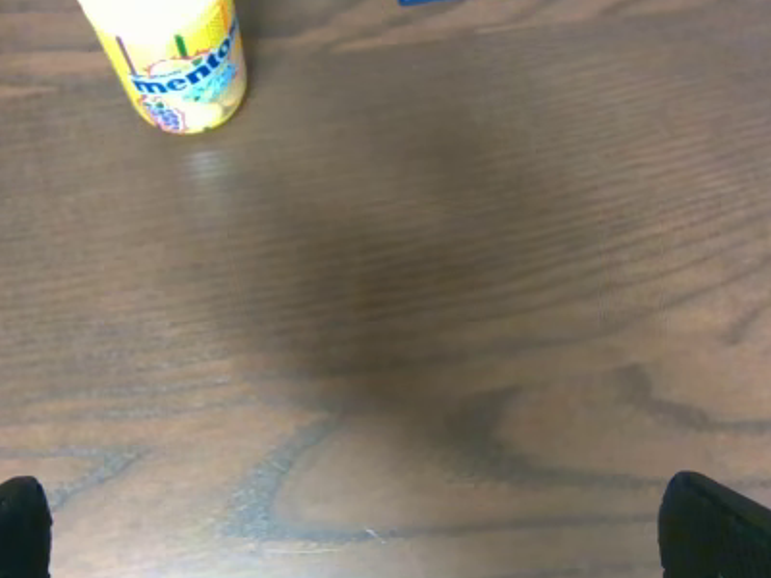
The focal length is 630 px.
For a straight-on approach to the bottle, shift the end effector 7 cm left and 7 cm up.
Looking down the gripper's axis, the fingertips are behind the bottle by 17 cm.
